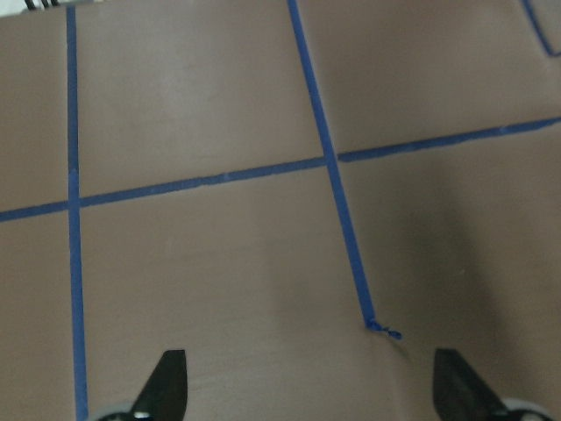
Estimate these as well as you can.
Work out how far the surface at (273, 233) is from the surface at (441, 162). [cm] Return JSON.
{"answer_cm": 16.7}

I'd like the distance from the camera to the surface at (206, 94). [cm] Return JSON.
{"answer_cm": 40.2}

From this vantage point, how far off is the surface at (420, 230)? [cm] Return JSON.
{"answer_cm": 35.5}

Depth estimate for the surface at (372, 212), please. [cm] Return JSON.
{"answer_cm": 36.1}

